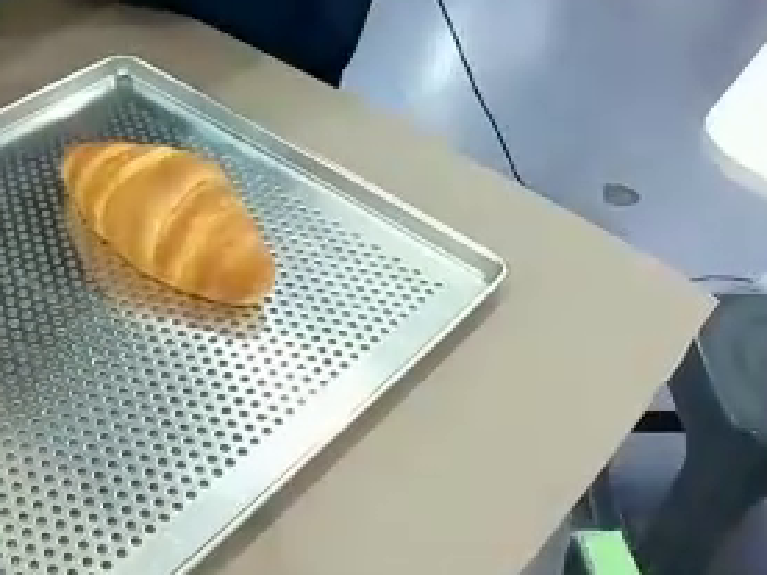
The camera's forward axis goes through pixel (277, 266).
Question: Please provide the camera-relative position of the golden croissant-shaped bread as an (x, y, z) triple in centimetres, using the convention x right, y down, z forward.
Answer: [-5.3, -2.9, 49.1]

